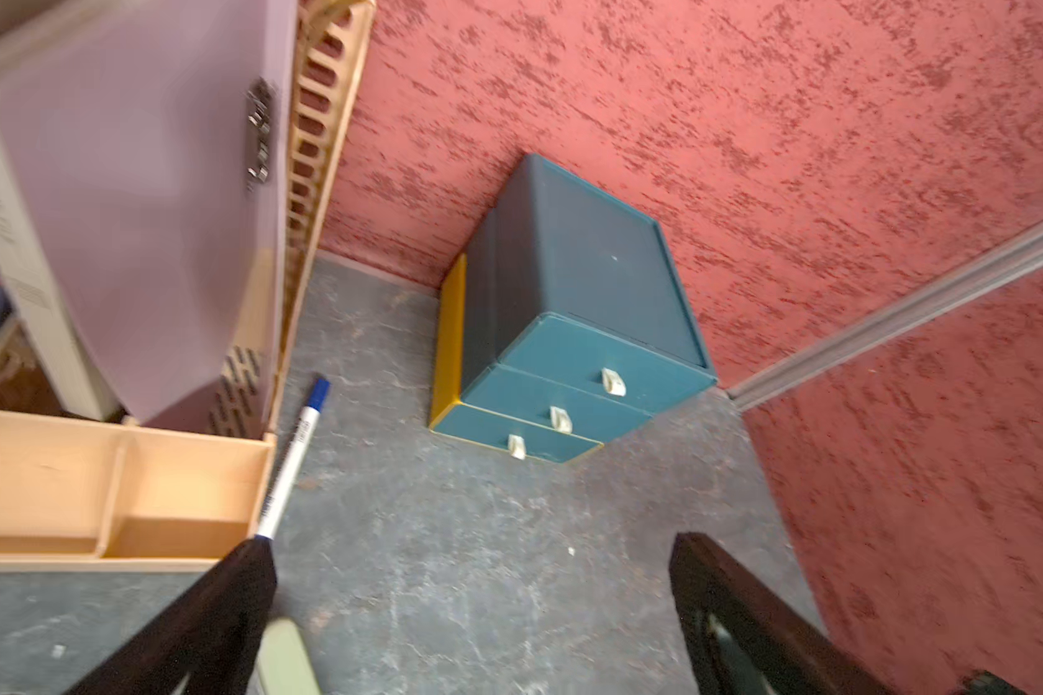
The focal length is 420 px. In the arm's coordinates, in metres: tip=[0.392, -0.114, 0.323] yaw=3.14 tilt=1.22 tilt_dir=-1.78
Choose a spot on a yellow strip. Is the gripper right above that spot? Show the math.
Yellow strip: pixel (450, 326)
Where the gripper would land: (278, 645)
Offset right in the image ~ 0.111 m
Offset up in the image ~ 0.288 m
Image right, in the arm's axes = (cos(yaw), sin(yaw)) = (cos(3.14), sin(3.14)) = (-1.000, 0.002)
Image up, in the arm's axes = (-sin(yaw), cos(yaw)) = (-0.002, -1.000)
Move = offset right * image right + offset up * image up = 0.111 * (-1.000, 0.002) + 0.288 * (-0.002, -1.000) = (-0.112, -0.288) m
Goal = tip + move = (0.392, -0.114) + (-0.112, -0.288) = (0.280, -0.402) m
Distance to move = sqrt((-0.112)**2 + (-0.288)**2) = 0.309 m
Lined up (within 0.02 m)? 0.309 >= 0.02, so no
